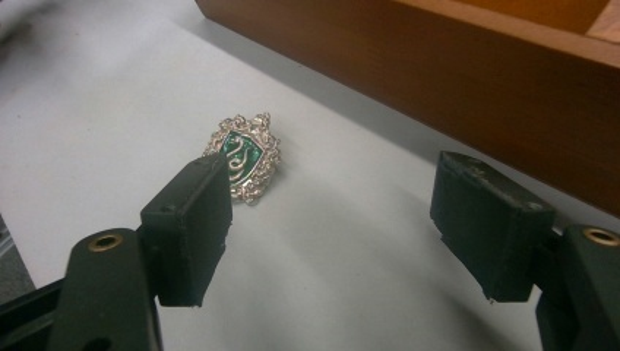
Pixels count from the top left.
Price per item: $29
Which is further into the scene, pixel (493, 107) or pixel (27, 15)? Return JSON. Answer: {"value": "pixel (27, 15)"}
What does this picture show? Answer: A robot gripper's two dark fingers are open above a white surface, with a small silver and green ornament near the left finger and a brown wooden box or tray behind.
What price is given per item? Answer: $29
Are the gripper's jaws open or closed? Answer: Open
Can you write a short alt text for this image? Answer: Dark gripper jaws over a white table with a small shield-shaped ornament and a wooden object.
